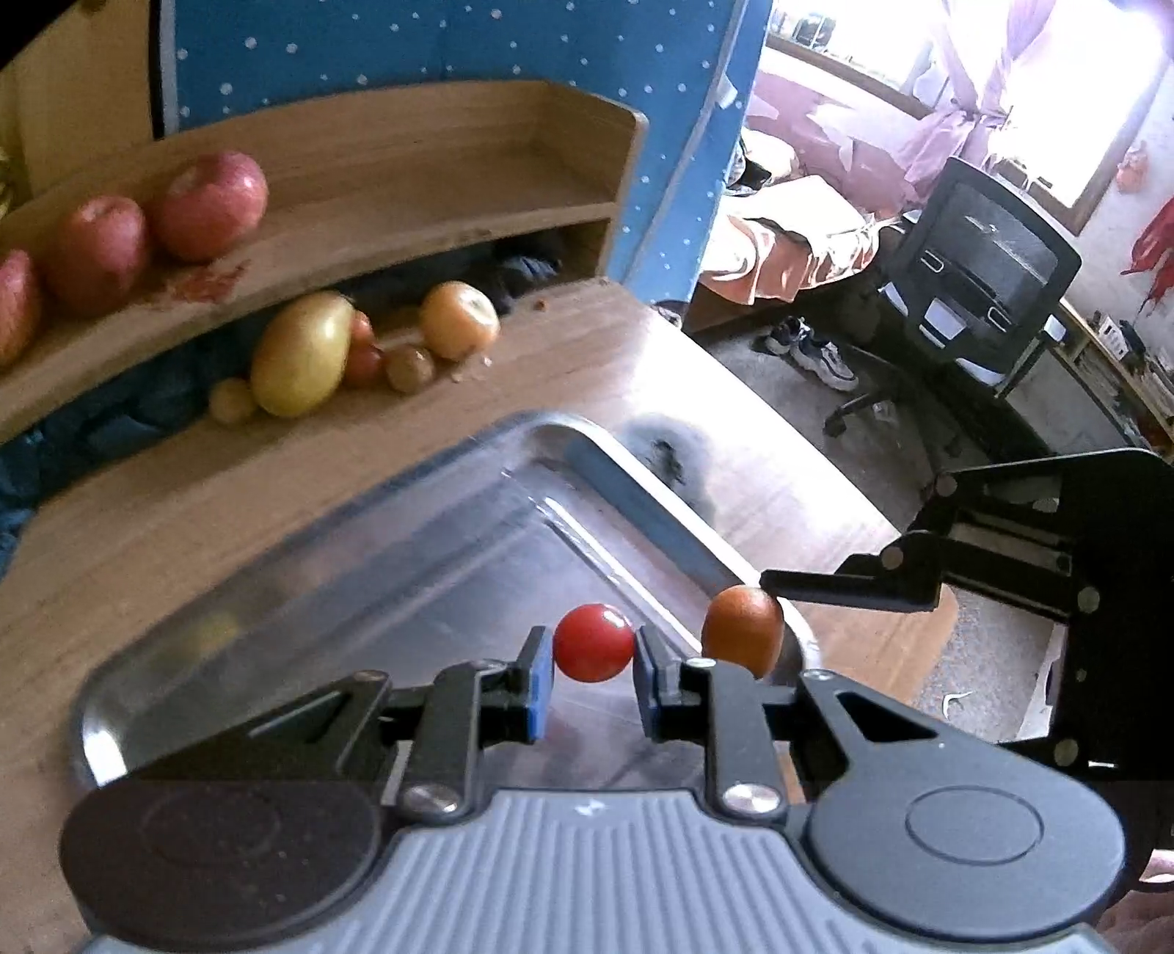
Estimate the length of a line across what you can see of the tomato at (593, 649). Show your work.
True size: about 2.3 cm
Edge pixels: (593, 603), (593, 682)
Size in the image = 682 - 603 = 79 px
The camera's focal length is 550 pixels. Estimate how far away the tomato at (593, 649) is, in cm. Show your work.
Depth = focal length * true size / size in the image = 550 * 2.3 / 79 = 16.0 cm
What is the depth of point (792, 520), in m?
0.29
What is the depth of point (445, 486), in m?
0.25
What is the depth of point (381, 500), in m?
0.23
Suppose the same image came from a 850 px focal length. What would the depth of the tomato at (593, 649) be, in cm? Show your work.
Depth = focal length * true size / size in the image = 850 * 2.3 / 79 = 24.7 cm
